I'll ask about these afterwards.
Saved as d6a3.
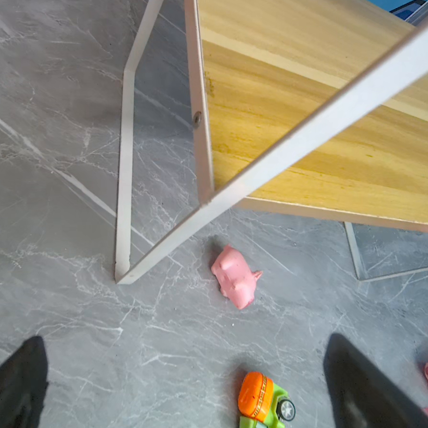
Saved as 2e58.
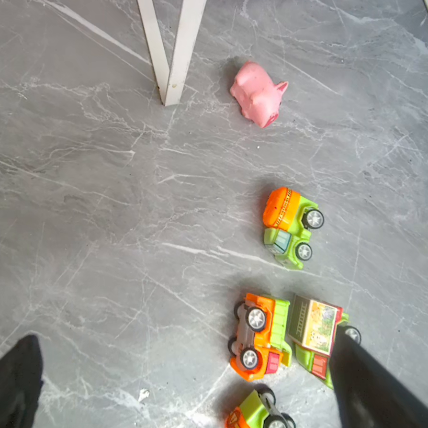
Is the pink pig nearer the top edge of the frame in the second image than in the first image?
yes
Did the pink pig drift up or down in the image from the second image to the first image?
down
